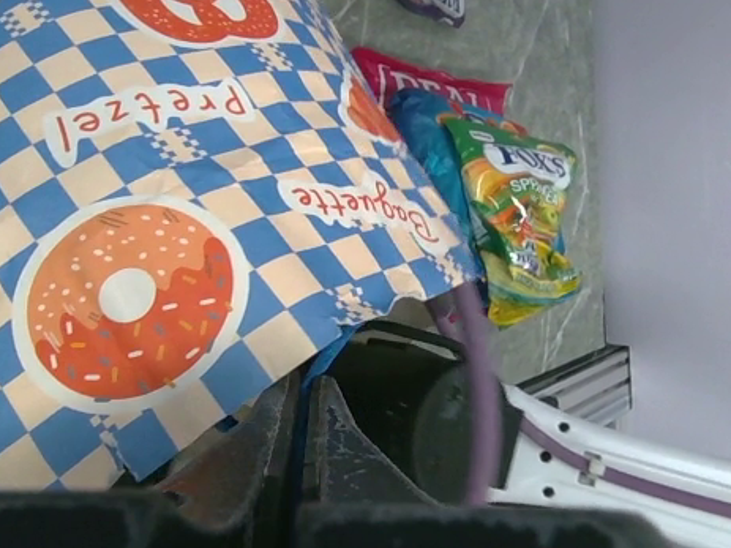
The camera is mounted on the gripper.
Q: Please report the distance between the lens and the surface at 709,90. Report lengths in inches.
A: 30.1 in.
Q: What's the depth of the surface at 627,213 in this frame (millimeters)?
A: 863 mm.
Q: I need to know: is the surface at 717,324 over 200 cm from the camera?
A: Nope.
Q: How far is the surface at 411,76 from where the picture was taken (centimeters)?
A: 54.0 cm.
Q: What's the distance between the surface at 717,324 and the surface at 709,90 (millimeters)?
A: 286 mm.
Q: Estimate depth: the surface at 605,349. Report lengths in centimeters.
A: 87.2 cm.
